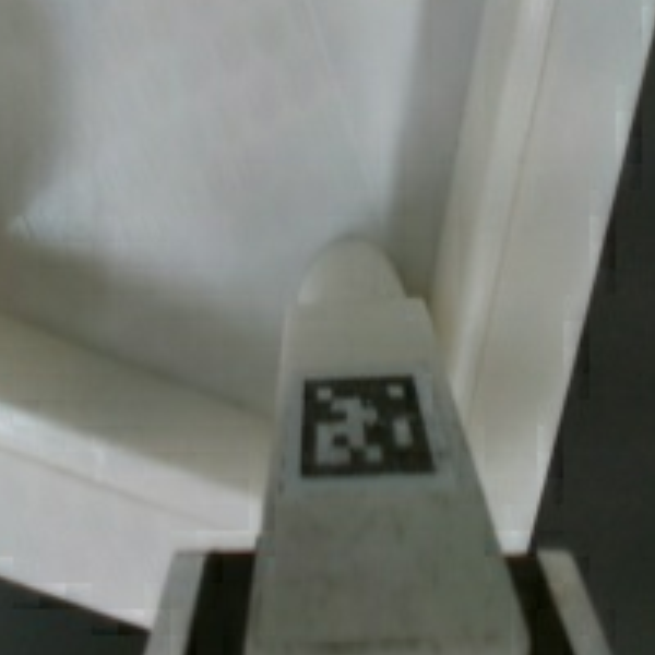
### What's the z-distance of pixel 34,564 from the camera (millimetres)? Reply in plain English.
From the viewpoint of this photo, pixel 34,564 is 131 mm away.

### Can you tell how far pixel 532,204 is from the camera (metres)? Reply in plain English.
From where the picture was taken, pixel 532,204 is about 0.111 m away.

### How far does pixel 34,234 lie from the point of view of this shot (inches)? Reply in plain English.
Along the camera's viewing axis, pixel 34,234 is 5.5 in out.

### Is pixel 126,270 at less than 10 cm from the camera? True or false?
false

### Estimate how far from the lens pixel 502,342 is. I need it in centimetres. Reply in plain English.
The z-distance from the camera to pixel 502,342 is 11.7 cm.

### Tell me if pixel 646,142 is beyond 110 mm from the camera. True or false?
true

